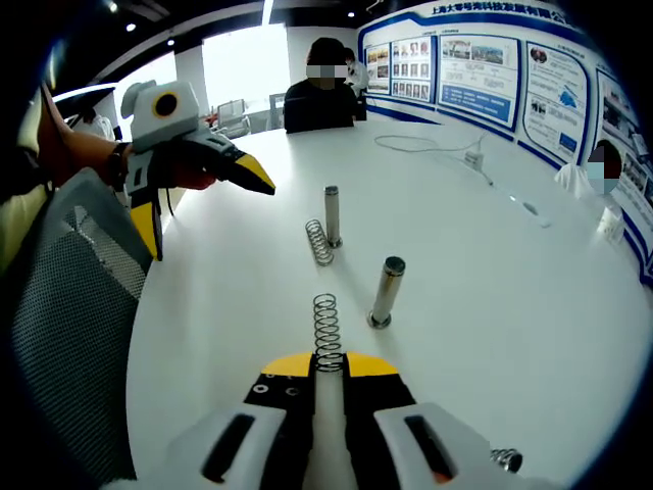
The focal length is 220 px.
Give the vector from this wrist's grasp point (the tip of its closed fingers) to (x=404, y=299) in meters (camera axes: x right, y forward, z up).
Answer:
(0.053, 0.029, 0.026)

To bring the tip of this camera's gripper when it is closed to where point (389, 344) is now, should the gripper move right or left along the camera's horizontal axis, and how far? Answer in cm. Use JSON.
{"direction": "right", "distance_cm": 3.5}

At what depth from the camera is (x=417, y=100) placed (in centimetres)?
234.6

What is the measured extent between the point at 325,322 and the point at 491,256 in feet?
0.600

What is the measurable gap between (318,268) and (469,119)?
8.693 ft

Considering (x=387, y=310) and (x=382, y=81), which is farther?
(x=382, y=81)

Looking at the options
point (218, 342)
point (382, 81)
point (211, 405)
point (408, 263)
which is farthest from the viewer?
point (382, 81)

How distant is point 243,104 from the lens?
254.6cm

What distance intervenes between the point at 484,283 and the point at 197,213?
358mm

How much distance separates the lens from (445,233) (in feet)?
0.691

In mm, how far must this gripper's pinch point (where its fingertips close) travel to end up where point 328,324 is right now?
23

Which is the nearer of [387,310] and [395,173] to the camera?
[387,310]

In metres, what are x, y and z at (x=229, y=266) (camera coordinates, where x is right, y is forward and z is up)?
(-0.095, 0.187, -0.013)

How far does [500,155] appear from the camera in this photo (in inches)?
20.35

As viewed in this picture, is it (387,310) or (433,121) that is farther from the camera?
(433,121)

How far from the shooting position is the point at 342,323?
144 mm

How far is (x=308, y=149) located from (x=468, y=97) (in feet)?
7.949

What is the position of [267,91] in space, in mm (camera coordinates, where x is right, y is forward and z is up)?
(-1220, 3226, 3165)

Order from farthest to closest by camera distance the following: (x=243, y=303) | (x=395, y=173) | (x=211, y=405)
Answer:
(x=395, y=173), (x=243, y=303), (x=211, y=405)

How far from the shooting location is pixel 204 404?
9.6 centimetres

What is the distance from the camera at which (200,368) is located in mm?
116

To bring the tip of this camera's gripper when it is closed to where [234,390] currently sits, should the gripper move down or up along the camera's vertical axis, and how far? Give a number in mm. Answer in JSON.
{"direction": "down", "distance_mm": 26}

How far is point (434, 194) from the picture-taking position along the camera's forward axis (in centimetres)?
27.5

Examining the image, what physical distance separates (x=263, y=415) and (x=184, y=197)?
392mm

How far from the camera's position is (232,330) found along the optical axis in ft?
0.459

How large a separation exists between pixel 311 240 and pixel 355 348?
4.34 inches

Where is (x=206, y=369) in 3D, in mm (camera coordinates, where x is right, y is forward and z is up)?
(-85, 115, -81)
